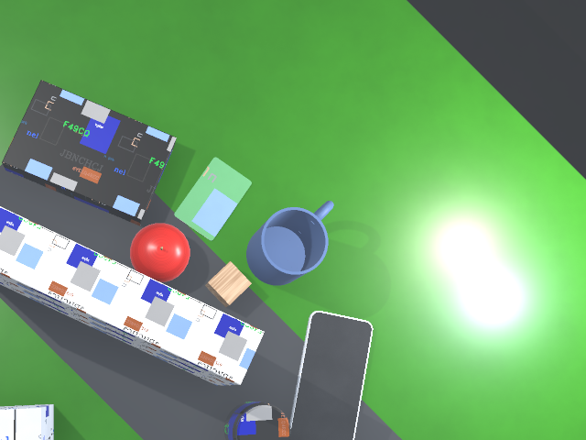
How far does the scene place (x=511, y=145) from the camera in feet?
3.958

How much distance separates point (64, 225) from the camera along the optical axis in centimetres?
108.6

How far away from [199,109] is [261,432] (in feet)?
1.272

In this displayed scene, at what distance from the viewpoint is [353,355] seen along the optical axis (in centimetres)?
111.4

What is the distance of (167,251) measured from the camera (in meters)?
1.042

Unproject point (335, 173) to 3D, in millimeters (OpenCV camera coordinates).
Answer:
(51, -56, 1157)

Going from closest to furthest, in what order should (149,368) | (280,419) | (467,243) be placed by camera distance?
(280,419), (149,368), (467,243)

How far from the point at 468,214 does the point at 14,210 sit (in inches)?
21.16

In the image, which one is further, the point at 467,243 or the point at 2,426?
the point at 467,243

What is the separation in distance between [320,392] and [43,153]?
0.409m

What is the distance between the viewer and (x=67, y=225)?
1.086 meters

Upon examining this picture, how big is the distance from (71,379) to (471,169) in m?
0.538

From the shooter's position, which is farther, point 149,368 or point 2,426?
point 149,368

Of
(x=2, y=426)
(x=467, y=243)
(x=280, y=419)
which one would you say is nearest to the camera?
(x=2, y=426)

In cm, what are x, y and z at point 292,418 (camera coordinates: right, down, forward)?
(-0.1, 22.5, 108.9)

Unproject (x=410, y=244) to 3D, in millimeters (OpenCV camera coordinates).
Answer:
(142, 29, 1160)

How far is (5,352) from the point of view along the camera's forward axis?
1.052m

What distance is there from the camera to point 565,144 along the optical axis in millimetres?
2243

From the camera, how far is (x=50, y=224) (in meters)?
1.083

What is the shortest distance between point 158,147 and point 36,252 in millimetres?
246

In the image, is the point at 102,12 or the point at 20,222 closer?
the point at 20,222

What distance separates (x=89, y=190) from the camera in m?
1.056

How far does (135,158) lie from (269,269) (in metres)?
0.198
